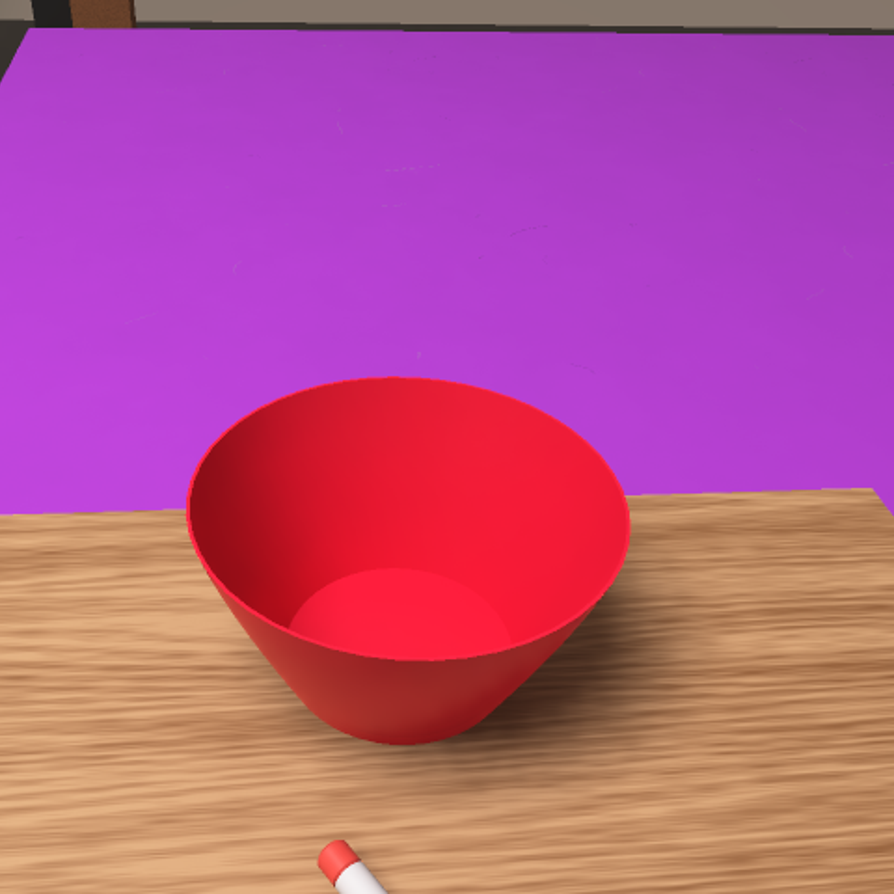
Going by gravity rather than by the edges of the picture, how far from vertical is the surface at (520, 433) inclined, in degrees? 19
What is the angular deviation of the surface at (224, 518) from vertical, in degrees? 21
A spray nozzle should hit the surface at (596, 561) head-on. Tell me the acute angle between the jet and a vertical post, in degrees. 70
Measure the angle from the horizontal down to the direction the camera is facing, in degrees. 36
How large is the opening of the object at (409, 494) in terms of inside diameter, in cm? 12.4
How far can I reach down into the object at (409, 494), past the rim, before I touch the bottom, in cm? 6.3
